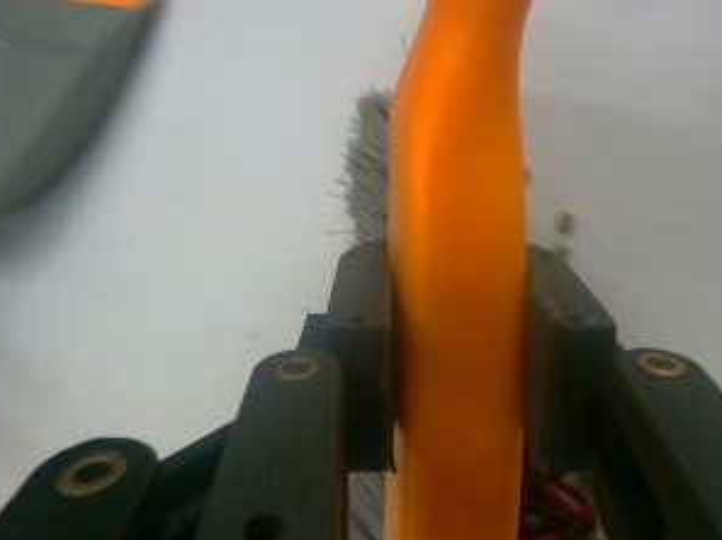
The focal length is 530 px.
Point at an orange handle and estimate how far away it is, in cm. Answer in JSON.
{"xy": [455, 144], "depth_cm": 7.6}
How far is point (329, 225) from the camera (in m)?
0.179
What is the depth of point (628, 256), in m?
0.136
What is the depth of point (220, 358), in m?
0.191
